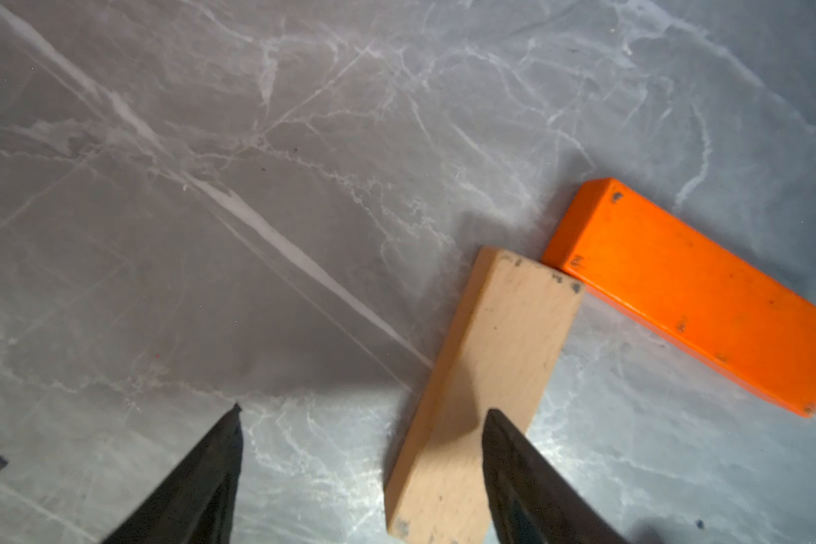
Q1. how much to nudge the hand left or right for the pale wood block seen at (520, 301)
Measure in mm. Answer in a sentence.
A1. The horizontal offset in the image from the tool tip to the pale wood block seen at (520, 301) is 46 mm right.

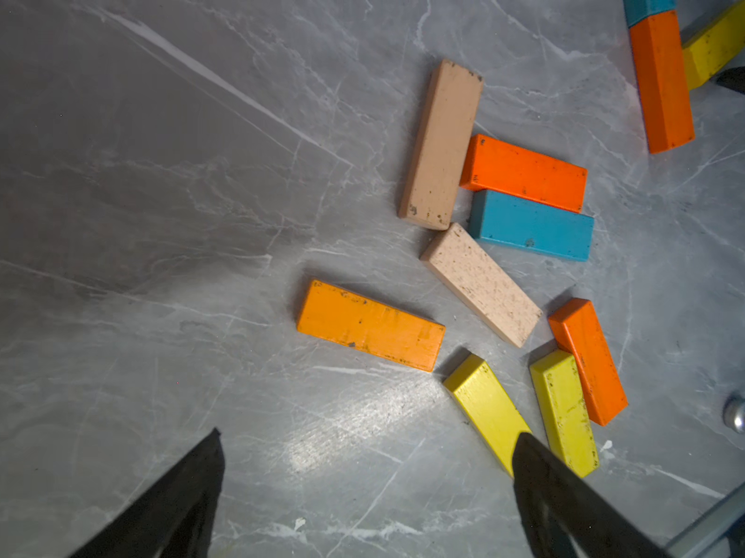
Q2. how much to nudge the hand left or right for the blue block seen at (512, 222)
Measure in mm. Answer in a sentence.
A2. The horizontal offset in the image from the tool tip to the blue block seen at (512, 222) is 90 mm right.

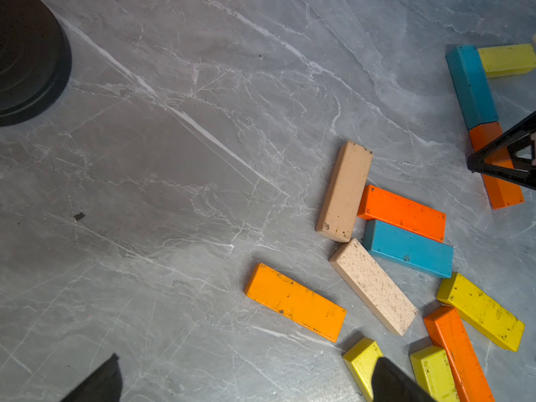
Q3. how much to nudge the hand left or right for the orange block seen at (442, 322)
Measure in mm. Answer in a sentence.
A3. The horizontal offset in the image from the tool tip to the orange block seen at (442, 322) is 181 mm right.

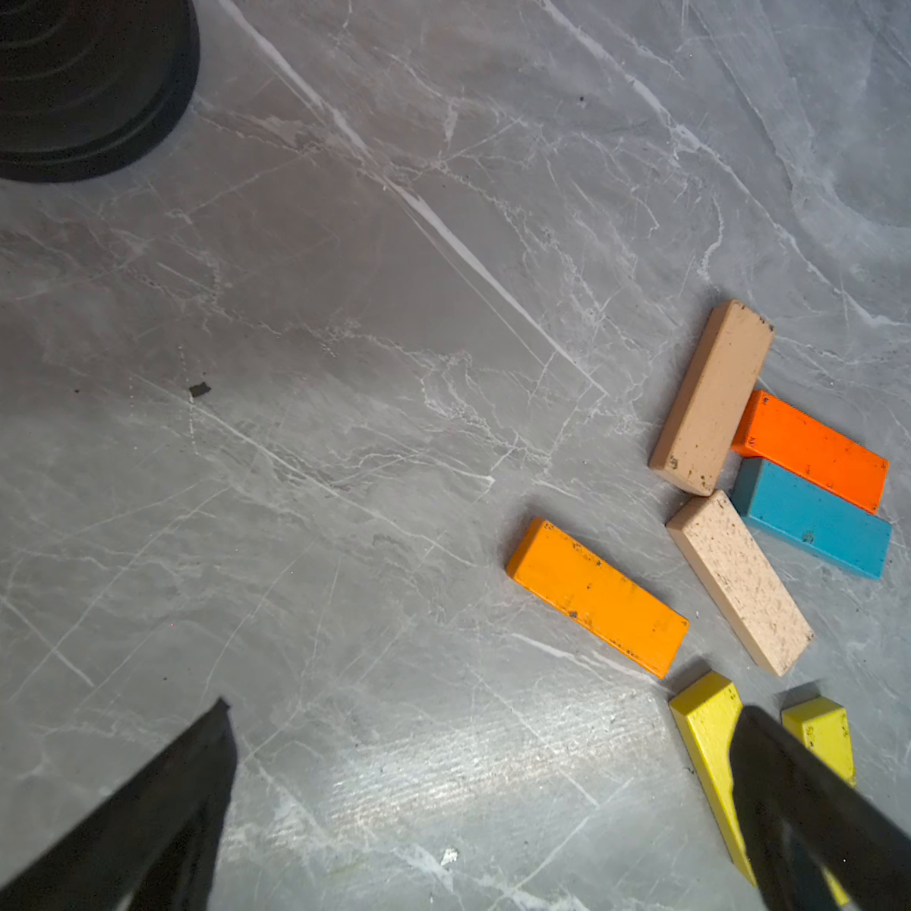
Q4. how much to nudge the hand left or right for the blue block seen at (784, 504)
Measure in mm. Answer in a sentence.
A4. The horizontal offset in the image from the tool tip to the blue block seen at (784, 504) is 147 mm right.

